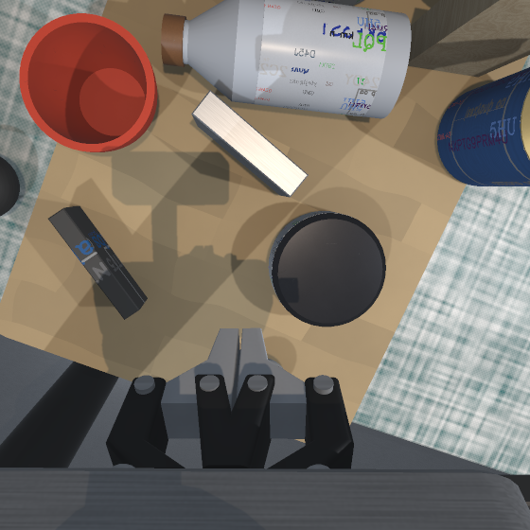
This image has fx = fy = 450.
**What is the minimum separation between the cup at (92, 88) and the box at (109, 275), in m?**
~0.043 metres

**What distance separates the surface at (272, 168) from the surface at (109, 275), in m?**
~0.135 metres

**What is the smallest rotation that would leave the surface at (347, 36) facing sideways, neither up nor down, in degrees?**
~80 degrees

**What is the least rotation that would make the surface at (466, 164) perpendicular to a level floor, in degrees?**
~0 degrees

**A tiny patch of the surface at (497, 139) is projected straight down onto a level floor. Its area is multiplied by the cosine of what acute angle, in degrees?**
~90 degrees

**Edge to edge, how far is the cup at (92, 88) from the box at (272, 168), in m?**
~0.023 metres

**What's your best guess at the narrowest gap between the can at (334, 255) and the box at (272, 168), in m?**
~0.021 metres

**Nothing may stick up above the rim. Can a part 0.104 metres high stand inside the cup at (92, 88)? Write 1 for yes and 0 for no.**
0

